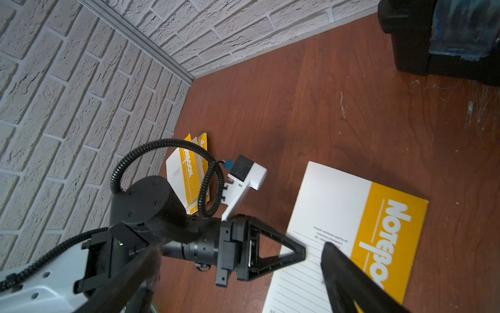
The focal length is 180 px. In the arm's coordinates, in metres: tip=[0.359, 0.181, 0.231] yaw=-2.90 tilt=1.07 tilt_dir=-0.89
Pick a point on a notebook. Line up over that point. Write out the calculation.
Notebook: at (351, 212)
Spot straight below the gripper: (338, 250)
Gap right in the image ≈ 0.035 m
Gap up in the image ≈ 0.038 m
Image right, in the arm's axes = (cos(yaw), sin(yaw)) = (cos(-2.90), sin(-2.90)) = (-0.971, -0.239)
Image up, in the arm's axes = (-sin(yaw), cos(yaw)) = (0.239, -0.971)
Move = gap right × image right + gap up × image up = 0.035 × (-0.971, -0.239) + 0.038 × (0.239, -0.971) = (-0.025, -0.045) m
Goal = tip + move = (0.359, 0.181) + (-0.025, -0.045) = (0.334, 0.136) m
Distance to move = √((-0.025)² + (-0.045)²) = 0.051 m
Lined up before moving (within 0.02 m)? 0.051 ≥ 0.02, so no
